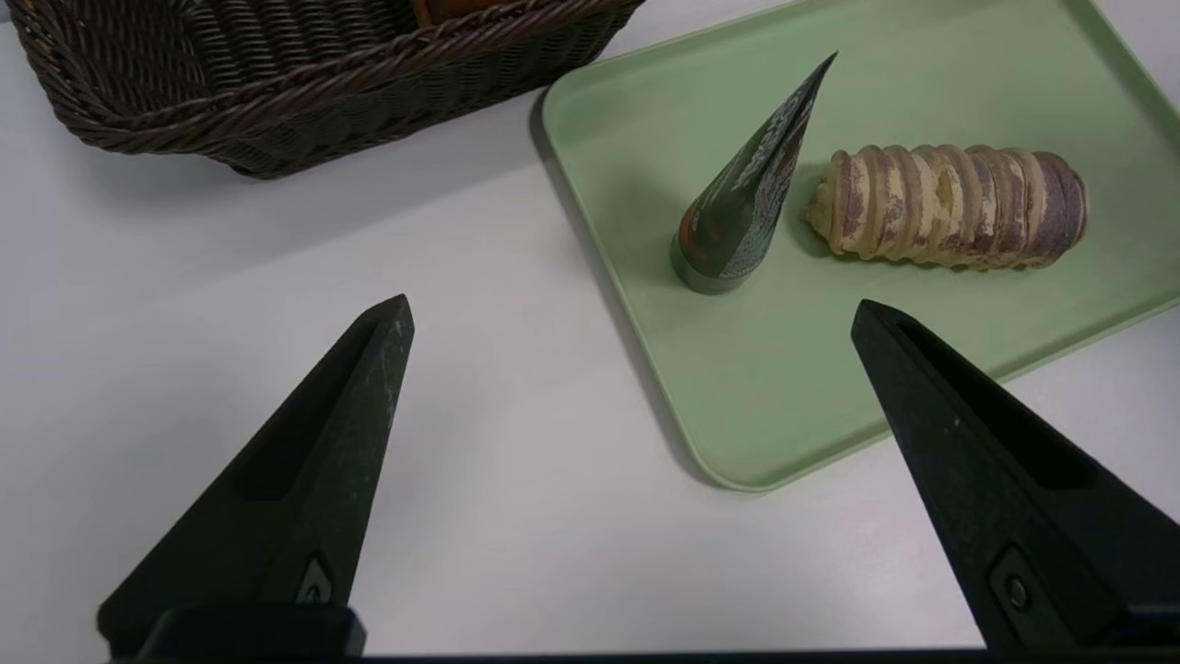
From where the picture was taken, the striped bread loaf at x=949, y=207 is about 31.2 cm away.
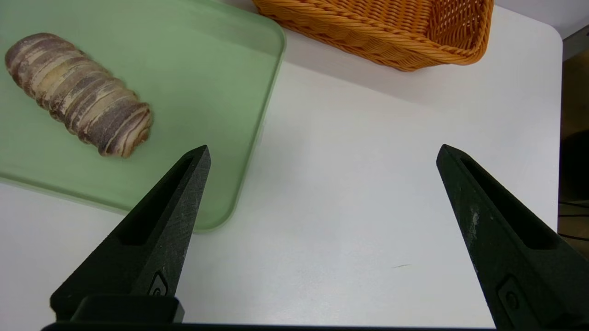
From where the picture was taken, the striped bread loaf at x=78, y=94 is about 28.1 cm away.
